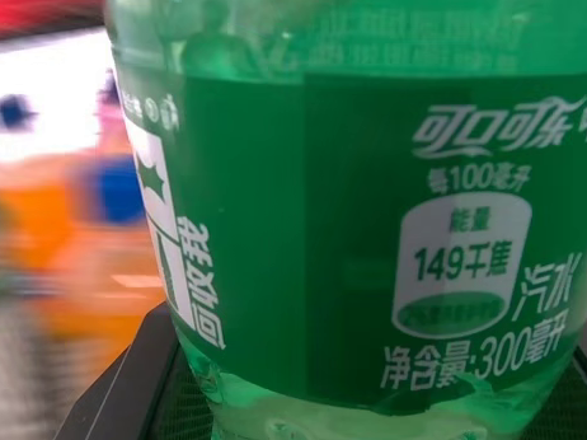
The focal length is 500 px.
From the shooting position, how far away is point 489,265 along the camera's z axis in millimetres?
54

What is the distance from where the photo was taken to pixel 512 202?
51 millimetres

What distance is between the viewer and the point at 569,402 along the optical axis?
2.57 inches

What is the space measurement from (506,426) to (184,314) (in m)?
0.043

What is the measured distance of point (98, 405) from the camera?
62 mm

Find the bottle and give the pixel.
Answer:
(397, 196)

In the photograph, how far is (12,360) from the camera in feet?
1.042

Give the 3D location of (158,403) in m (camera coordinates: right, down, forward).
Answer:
(-0.017, 0.023, 0.062)

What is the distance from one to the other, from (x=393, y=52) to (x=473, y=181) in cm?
1.5

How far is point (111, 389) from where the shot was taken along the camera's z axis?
6.4 centimetres

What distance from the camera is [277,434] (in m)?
0.061

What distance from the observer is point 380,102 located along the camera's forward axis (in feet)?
0.148

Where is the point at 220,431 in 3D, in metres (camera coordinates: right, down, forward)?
(-0.011, 0.031, 0.070)

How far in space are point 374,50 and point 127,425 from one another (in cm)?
5.0
